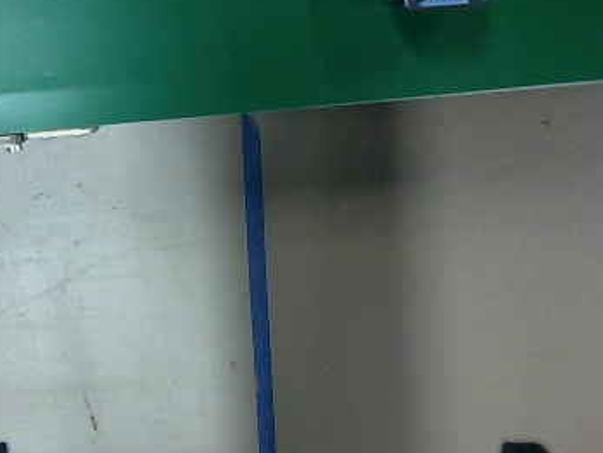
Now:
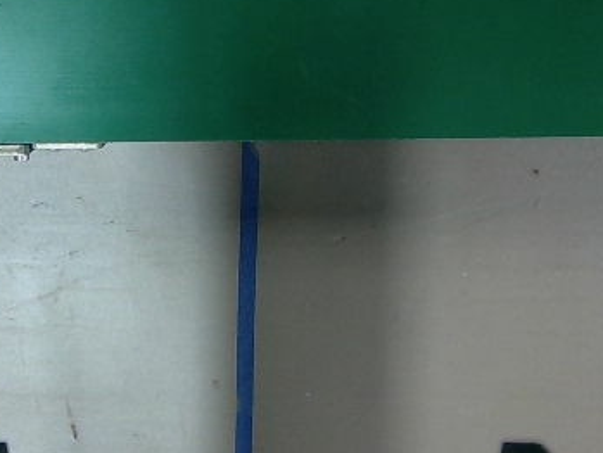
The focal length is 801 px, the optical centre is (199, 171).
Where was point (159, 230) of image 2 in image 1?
[163, 213]
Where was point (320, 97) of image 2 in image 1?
[316, 62]
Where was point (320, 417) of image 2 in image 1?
[342, 390]
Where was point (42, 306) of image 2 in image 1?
[50, 299]
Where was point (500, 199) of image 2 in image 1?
[511, 155]
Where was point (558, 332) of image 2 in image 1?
[581, 287]
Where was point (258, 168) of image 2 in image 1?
[259, 142]
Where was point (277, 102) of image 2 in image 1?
[272, 71]
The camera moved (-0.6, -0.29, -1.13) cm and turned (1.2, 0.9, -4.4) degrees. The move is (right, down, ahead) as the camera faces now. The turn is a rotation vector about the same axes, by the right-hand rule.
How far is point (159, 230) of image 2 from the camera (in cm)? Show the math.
Match in image 1: (163, 213)
Lens distortion: small
With the camera's turn undone = (163, 213) rotated by (-1.2, -0.9, 4.4) degrees = (147, 226)
Parallax in x = 147 - 159 = -12 px
Pixels from centre = 147 - 199 = -52 px
Depth = (focal length * move right - pixels from centre * move ahead) / parallax = (801 * (-0.6) - (-52) * (-1.13)) / (-12) = (-480.6 - 58.76) / (-12) = -539.36 / (-12) = 44.9 cm
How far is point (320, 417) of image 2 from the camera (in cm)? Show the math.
Match in image 1: (342, 390)
Lens distortion: small
With the camera's turn undone = (342, 390) rotated by (-1.2, -0.9, 4.4) degrees = (312, 417)
Parallax in x = 312 - 320 = -8 px, too small to triangulate
Depth ~ 47.9 cm
